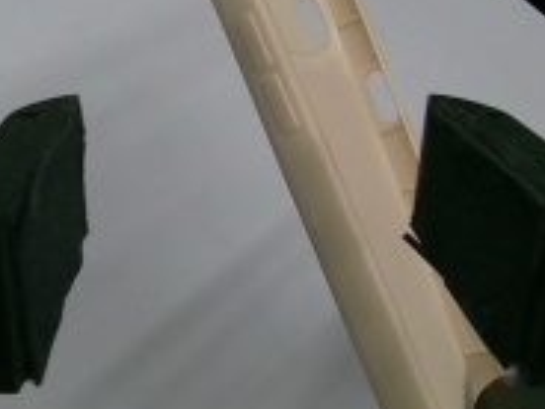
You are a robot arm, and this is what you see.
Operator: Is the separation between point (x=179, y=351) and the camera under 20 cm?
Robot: no
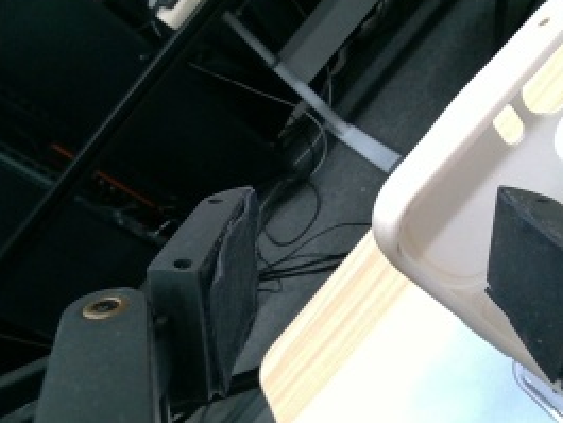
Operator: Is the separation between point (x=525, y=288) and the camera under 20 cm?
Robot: yes
